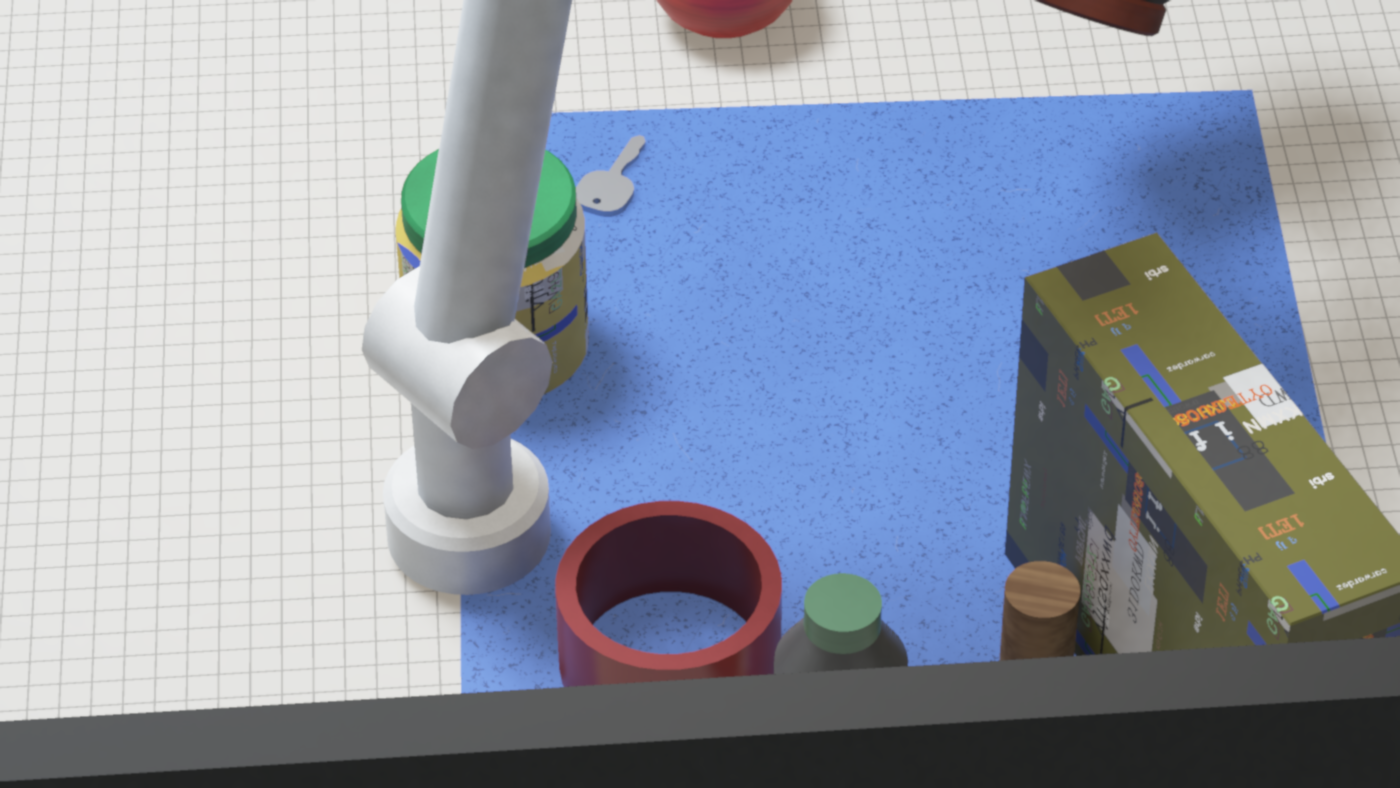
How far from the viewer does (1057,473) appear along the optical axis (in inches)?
64.38

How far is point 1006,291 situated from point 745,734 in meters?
0.817

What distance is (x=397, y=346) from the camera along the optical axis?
163.3cm

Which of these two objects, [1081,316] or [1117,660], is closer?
[1117,660]

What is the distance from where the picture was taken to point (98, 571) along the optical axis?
171.7 cm

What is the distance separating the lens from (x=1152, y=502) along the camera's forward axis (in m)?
1.555

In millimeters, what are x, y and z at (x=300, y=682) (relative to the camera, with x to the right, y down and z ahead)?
(-165, 119, 1673)

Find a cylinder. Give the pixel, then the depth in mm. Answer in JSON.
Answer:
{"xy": [1039, 612], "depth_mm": 1634}

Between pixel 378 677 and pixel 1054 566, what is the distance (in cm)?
28.3

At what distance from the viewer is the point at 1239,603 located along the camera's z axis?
4.950 ft

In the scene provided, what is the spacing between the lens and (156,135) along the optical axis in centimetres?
191.1

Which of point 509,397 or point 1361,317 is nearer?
point 509,397

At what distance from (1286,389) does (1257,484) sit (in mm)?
273

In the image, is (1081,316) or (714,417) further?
(714,417)

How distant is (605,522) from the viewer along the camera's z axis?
65.72 inches

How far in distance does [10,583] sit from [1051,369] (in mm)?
454

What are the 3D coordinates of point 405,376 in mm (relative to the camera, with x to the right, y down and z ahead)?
(-119, -7, 1634)

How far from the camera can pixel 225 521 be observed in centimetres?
173.7
